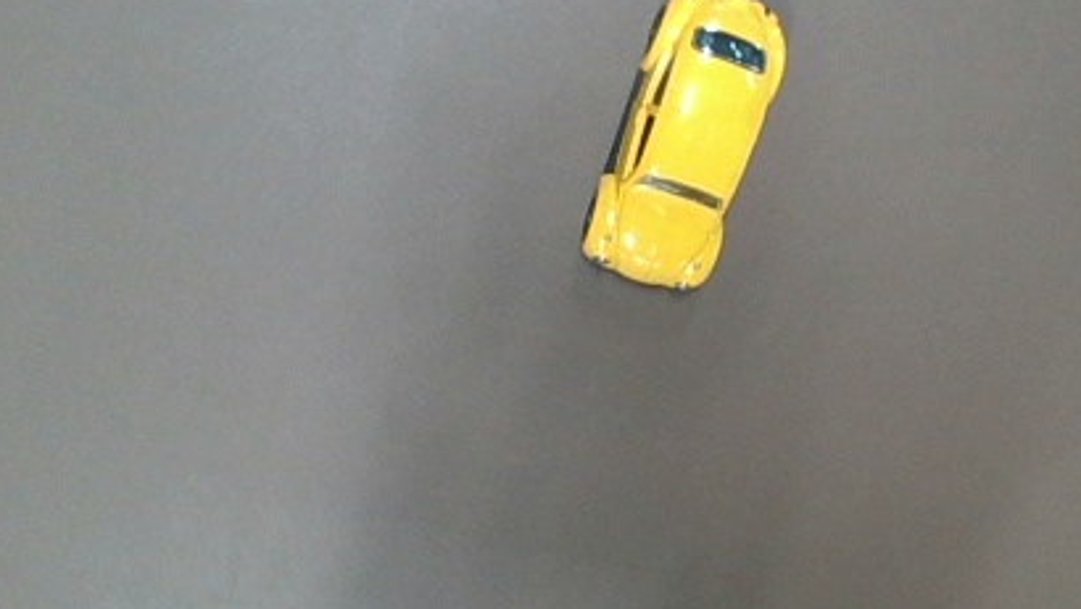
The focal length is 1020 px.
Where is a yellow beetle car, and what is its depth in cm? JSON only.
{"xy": [710, 72], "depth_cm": 33.4}
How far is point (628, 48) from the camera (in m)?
0.360
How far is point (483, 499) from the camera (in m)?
0.391
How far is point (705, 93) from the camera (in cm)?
33.5
